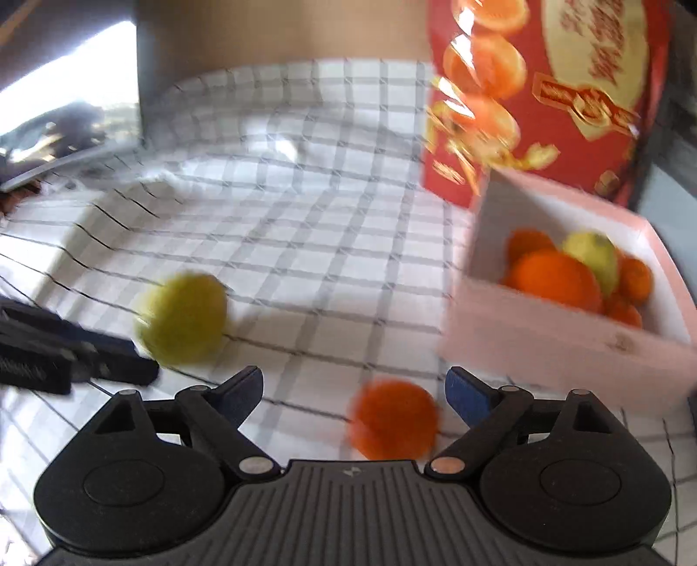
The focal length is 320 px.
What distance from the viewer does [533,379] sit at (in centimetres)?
18.3

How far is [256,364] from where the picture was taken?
21.0cm

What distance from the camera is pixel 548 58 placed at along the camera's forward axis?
204 mm

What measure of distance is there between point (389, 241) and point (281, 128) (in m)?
0.22

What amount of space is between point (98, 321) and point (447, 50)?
0.44m

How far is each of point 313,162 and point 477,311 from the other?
300 millimetres

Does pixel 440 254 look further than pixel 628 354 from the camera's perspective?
Yes

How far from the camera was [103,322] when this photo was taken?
9.34 inches

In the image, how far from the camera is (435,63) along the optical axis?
0.29 m

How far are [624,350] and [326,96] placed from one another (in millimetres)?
444

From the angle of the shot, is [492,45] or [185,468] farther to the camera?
[492,45]

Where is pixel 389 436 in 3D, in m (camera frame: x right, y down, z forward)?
(0.018, 0.067, 0.141)

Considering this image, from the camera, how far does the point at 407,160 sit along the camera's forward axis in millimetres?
387

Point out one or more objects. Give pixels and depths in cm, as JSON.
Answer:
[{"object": "small orange", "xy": [394, 418], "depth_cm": 14.6}]

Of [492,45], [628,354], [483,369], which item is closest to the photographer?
[628,354]

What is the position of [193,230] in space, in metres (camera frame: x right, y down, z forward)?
(-0.183, -0.073, 0.342)

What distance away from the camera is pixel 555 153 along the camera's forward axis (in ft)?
0.84

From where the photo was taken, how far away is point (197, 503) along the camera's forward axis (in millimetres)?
42
